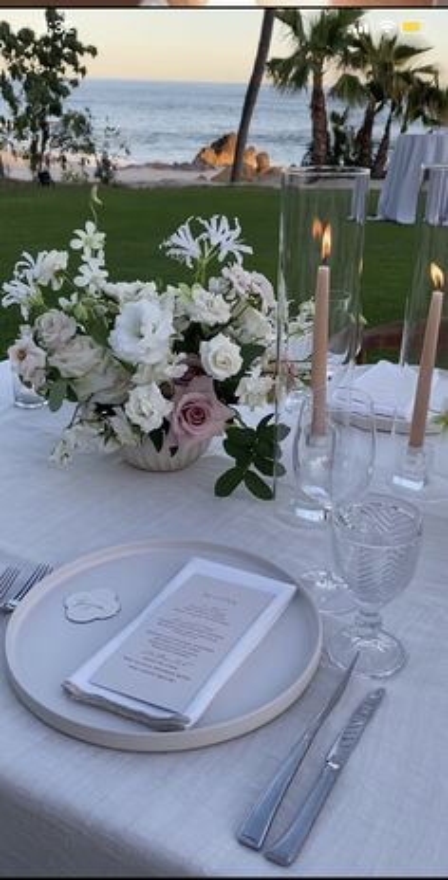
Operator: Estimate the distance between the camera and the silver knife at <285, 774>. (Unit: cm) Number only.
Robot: 105
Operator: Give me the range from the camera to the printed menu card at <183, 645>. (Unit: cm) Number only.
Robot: 117
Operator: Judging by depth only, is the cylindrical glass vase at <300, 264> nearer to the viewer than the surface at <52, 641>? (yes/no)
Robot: no
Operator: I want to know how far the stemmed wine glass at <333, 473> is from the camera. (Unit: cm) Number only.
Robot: 143
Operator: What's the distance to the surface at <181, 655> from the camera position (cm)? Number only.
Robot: 116
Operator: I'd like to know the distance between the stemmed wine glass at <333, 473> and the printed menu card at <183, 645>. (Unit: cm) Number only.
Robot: 32
